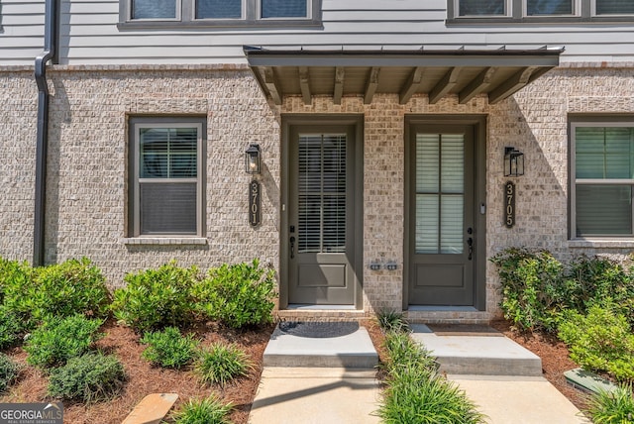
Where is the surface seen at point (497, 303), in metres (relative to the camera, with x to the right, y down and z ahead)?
(2.30, 1.17, 4.57)

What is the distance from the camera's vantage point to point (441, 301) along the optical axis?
475cm

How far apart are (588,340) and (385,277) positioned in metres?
2.11

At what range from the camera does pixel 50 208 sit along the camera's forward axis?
4.70 m

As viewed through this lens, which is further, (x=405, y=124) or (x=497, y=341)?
(x=405, y=124)

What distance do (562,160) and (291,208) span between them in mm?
3484

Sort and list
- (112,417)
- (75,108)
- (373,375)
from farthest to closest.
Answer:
(75,108)
(373,375)
(112,417)

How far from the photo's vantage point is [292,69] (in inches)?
152

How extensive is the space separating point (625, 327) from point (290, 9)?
5.17 metres

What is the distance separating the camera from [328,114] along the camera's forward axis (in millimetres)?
4645

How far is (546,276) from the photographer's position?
13.5ft

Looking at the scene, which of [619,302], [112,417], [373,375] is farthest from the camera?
[619,302]

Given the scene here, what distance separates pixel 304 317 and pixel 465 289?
2.14m

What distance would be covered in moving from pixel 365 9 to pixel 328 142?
1745 millimetres

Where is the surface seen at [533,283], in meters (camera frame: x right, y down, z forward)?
(2.44, 0.81, 4.04)

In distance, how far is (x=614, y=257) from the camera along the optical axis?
451cm

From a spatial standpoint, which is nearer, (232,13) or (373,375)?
(373,375)

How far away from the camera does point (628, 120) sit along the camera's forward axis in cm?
459

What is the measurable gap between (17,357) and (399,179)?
4.53 meters

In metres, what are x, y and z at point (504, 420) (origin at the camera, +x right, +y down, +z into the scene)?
(1.44, 1.60, 2.76)

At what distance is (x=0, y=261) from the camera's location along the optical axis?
440 centimetres

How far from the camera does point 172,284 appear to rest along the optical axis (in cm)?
396
